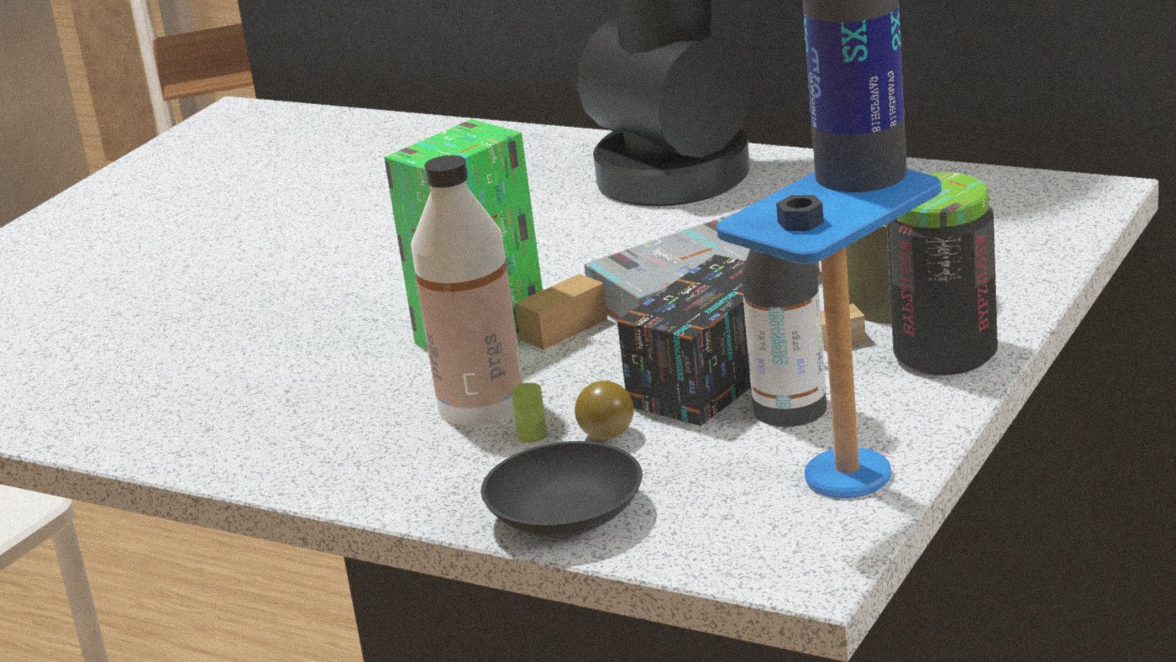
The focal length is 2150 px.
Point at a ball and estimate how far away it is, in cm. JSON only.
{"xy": [604, 410], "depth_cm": 152.4}
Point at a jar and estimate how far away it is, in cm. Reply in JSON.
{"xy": [944, 280], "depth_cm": 153.9}
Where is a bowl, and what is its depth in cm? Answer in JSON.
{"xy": [562, 487], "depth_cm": 148.8}
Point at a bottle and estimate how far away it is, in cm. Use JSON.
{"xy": [784, 340], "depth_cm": 150.6}
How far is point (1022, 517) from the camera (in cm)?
215.2
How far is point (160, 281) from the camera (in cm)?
189.7
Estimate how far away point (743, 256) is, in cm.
171.9
